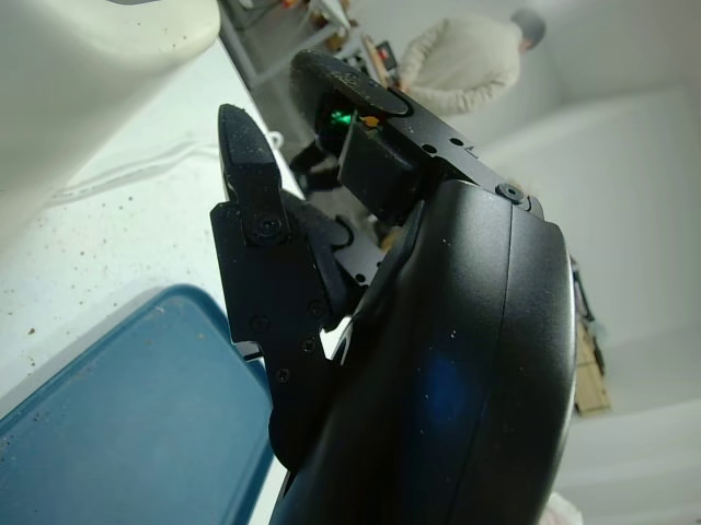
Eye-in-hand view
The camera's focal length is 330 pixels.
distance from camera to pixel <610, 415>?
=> Approximately 2620 mm
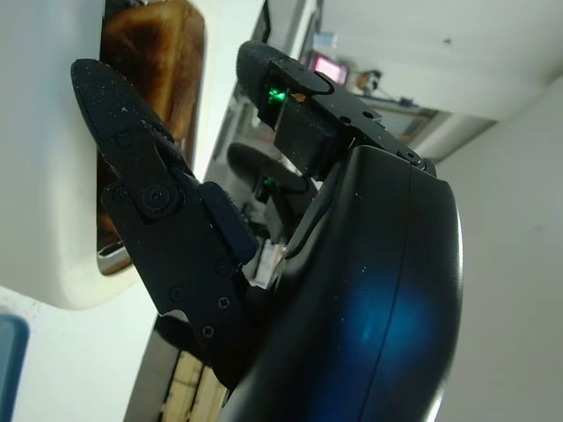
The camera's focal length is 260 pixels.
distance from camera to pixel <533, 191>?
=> Approximately 1868 mm
